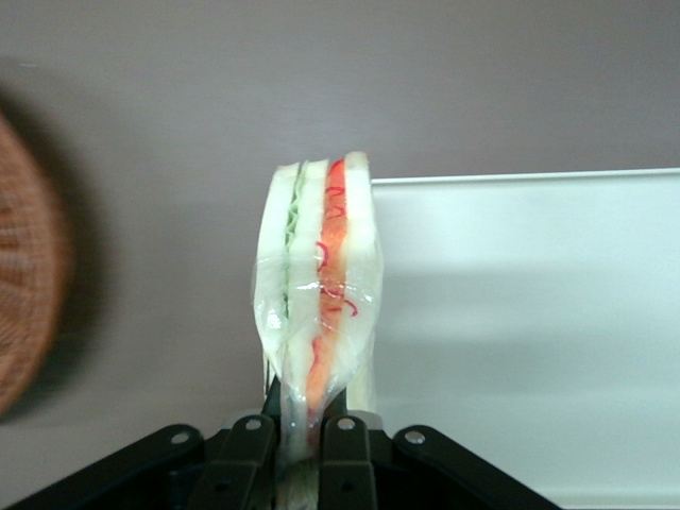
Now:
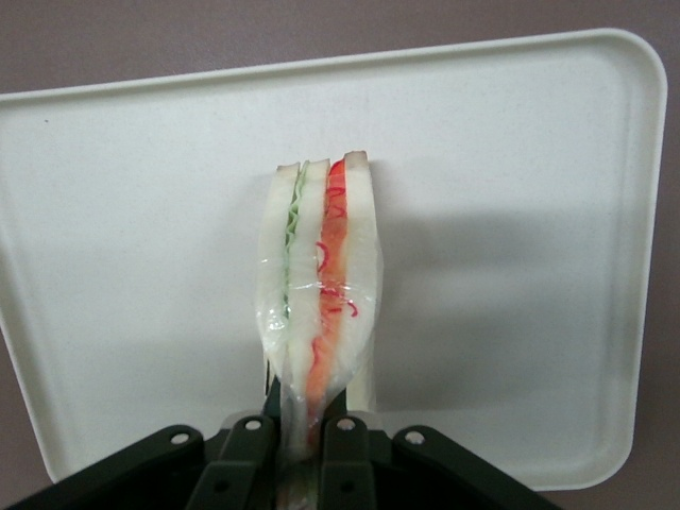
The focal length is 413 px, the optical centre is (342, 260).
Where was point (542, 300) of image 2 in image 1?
out of view
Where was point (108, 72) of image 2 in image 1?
[402, 166]
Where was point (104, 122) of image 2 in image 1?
[392, 201]
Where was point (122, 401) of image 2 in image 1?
hidden
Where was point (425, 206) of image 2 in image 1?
[624, 276]
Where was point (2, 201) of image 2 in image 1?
hidden
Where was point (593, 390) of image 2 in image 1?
out of view
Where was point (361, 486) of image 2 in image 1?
on the gripper
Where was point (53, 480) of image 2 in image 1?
hidden
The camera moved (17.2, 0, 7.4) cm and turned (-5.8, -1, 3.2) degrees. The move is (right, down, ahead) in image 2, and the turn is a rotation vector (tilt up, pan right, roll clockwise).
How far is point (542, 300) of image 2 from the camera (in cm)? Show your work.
In image 1: out of view, so can't triangulate
Estimated depth ≈ 24.3 cm
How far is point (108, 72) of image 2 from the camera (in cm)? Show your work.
In image 1: (402, 166)
Lens distortion: small
Corrected for the turn = (402, 166) rotated by (5.8, 1, -3.2) degrees = (405, 117)
Parallax in x = 405 - 108 = 297 px
Pixels from centre = 405 - 342 = 63 px
Depth = (focal length · move right - pixels from centre · move ahead) / parallax = (413 · 17.2 - 63 · 7.4) / 297 = (7103.6 - 466.2) / 297 = 6637.4 / 297 = 22.3 cm
